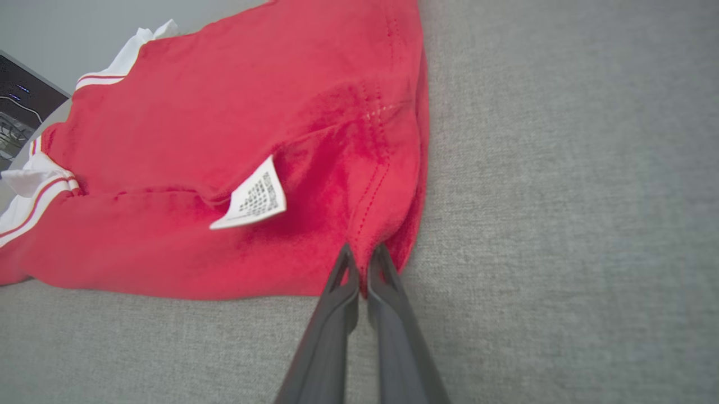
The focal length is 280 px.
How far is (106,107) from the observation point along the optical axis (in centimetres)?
25.4

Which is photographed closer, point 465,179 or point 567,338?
point 567,338

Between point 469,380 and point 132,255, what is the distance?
6.80 inches

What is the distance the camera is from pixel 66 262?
175 millimetres

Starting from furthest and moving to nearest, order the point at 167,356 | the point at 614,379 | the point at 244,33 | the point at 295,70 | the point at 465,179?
the point at 244,33 → the point at 295,70 → the point at 167,356 → the point at 465,179 → the point at 614,379

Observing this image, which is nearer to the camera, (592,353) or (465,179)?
(592,353)

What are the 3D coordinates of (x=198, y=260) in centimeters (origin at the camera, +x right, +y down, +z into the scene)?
(-7.8, 1.7, 13.3)

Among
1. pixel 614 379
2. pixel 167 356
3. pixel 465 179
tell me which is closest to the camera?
pixel 614 379

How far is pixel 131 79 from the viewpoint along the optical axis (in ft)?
0.846

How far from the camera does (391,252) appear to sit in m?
0.101

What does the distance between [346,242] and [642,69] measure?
12.5 centimetres

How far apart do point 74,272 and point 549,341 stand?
25.4 centimetres

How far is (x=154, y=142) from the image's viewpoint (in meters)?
0.191

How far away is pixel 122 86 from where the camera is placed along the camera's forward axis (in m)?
0.260

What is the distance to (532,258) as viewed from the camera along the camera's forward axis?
0.288 ft

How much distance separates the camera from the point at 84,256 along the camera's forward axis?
170 mm

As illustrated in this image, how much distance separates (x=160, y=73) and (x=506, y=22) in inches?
10.56

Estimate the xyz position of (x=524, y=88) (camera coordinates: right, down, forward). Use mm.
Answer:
(66, -54, 109)

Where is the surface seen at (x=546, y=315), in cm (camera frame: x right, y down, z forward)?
(5.7, 2.8, 8.2)

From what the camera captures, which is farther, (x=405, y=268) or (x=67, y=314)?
(x=67, y=314)

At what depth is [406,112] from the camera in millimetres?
110

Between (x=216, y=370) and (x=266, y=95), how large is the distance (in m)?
0.148
